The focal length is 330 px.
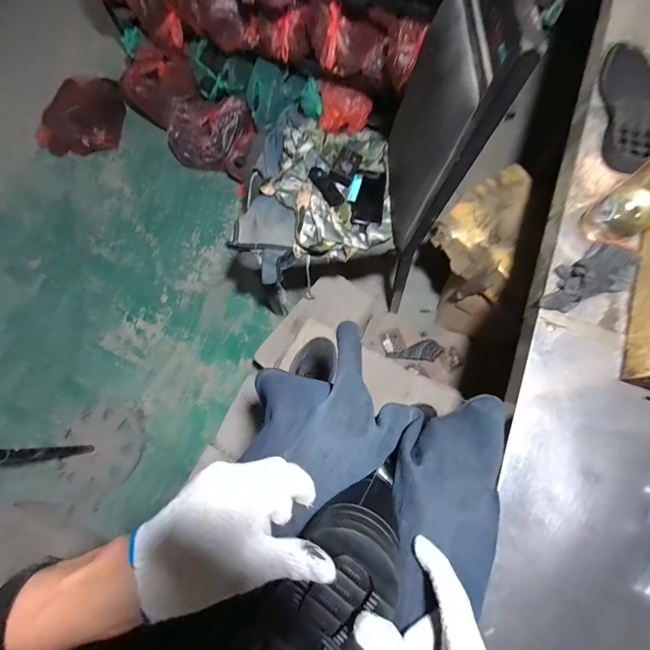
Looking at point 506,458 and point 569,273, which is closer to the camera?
point 506,458

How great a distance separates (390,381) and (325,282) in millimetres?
380

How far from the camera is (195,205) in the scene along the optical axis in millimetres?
1416

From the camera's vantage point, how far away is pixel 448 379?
1.115 m

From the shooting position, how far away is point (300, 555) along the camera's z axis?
0.807 feet

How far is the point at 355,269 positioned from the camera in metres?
1.267

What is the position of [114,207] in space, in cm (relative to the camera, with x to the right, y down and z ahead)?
(-91.6, -51.0, 142.5)

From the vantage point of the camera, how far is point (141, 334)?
126.9cm

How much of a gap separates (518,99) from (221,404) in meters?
1.784

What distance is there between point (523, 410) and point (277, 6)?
51.82 inches

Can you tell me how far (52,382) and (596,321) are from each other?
5.468ft

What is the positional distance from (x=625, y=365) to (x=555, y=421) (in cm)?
13.1

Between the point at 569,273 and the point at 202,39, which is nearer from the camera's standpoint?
the point at 569,273

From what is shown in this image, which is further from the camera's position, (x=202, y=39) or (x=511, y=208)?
(x=202, y=39)

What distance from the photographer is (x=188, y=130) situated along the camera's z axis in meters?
1.333

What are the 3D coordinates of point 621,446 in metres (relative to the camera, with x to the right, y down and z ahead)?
(0.409, 0.168, 0.452)

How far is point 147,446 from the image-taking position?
3.839 feet

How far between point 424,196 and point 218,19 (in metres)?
1.042

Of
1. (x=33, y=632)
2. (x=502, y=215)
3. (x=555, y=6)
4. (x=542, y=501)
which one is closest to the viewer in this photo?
(x=33, y=632)

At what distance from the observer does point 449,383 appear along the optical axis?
43.73 inches

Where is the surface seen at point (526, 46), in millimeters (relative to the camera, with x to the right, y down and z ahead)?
(242, -336, 395)

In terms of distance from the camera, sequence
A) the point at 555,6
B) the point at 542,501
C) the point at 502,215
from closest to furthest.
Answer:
the point at 542,501 < the point at 502,215 < the point at 555,6

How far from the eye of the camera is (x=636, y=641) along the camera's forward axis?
1.292 ft
